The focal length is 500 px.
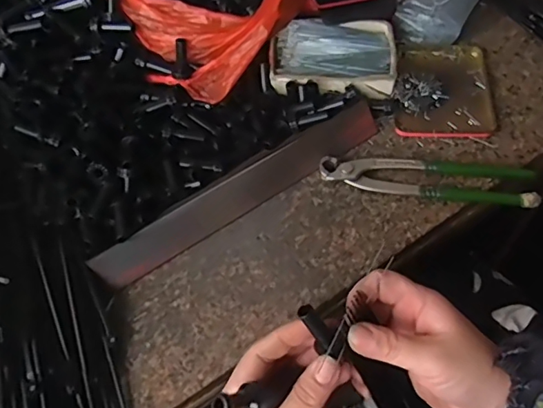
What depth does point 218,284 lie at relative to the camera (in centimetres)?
44.1

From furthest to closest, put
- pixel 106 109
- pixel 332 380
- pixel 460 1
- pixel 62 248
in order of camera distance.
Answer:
pixel 460 1 > pixel 106 109 > pixel 62 248 > pixel 332 380

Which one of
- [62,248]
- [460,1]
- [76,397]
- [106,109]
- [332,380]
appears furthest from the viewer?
[460,1]

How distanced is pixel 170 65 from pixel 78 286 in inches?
8.51

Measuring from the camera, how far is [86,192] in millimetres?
449

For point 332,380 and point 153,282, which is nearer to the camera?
point 332,380

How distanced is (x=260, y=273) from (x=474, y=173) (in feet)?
0.71

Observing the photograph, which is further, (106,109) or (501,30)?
(501,30)

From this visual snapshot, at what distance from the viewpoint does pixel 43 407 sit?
37.7 cm

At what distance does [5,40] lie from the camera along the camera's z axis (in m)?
0.46

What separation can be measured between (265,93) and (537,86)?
0.29m

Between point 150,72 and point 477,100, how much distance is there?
0.33 meters

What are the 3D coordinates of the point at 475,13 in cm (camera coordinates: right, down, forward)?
(24.2, -22.6, 56.0)

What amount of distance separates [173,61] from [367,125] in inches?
7.76

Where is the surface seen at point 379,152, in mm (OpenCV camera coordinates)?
(107, -51, 483)

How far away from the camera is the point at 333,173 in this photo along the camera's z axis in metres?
0.46

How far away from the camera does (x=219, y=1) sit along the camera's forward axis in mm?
484

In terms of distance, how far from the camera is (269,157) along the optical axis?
0.47m

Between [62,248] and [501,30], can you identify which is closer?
[62,248]

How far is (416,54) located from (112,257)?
0.37 m

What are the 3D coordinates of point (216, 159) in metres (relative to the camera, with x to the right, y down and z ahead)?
(-0.049, -0.043, 0.476)

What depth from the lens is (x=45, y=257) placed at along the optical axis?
0.42 meters

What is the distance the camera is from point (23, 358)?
387mm
